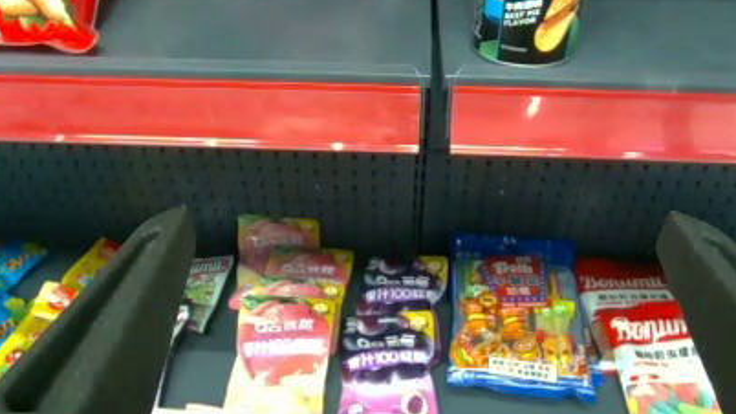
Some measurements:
**Depth to the spot at pixel x=522, y=134, please. Answer in a sentence.**
The spot at pixel x=522, y=134 appears at a camera distance of 0.364 metres.

**For the spot at pixel x=645, y=272 and the spot at pixel x=52, y=44, how much farther from the camera is the first? Answer in a sentence.**
The camera's distance to the spot at pixel x=645, y=272 is greater than its distance to the spot at pixel x=52, y=44 by 0.363 metres.

**Where along the depth axis is the spot at pixel x=57, y=299, counting from the camera? Answer in a sentence.**
The distance between the camera and the spot at pixel x=57, y=299 comes out to 0.781 metres.

